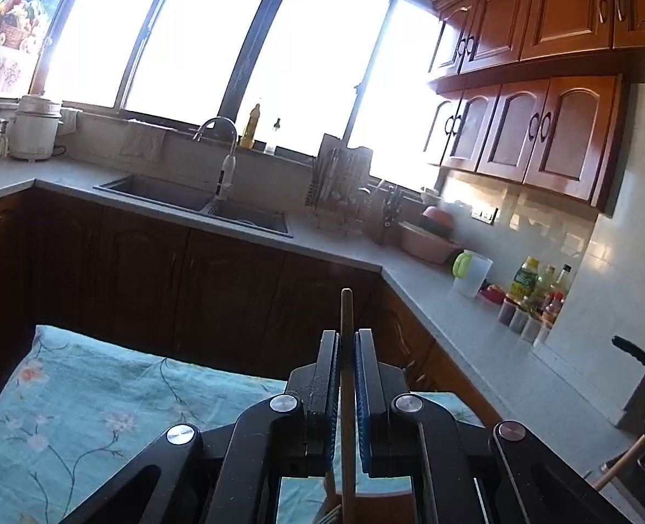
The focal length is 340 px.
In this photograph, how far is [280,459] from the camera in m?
0.068

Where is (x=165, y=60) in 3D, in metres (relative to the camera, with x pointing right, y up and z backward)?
(-0.899, 1.112, -1.480)

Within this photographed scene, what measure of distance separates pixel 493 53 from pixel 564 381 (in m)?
1.198

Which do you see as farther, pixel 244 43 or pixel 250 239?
pixel 244 43

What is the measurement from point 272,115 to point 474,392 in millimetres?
1549

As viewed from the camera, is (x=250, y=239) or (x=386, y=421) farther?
(x=250, y=239)

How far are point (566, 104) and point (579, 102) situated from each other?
58mm

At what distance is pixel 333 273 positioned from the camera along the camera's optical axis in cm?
123.5

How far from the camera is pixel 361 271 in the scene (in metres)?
1.249

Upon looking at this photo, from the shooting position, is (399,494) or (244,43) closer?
(399,494)

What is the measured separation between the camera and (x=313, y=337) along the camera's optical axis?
131.2 centimetres

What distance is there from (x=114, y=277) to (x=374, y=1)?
1.985 metres

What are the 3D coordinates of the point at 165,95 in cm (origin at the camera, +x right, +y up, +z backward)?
(-88.3, 91.0, -155.3)

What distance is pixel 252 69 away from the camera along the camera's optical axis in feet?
5.170

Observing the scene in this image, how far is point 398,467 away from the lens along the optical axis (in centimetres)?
6.7

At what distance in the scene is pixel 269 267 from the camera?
119.1 cm

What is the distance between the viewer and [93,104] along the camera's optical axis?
1.420 m
